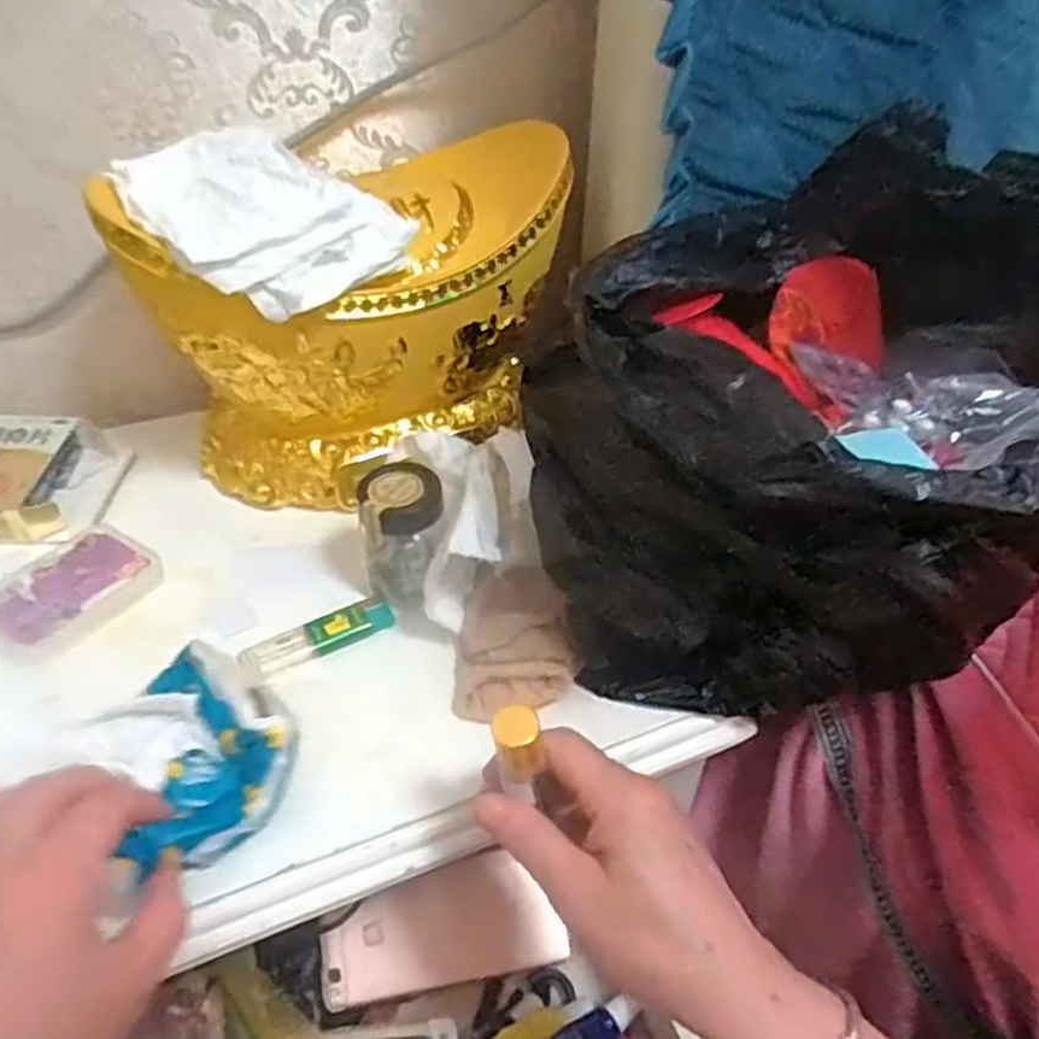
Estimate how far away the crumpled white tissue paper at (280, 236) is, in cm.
46.7
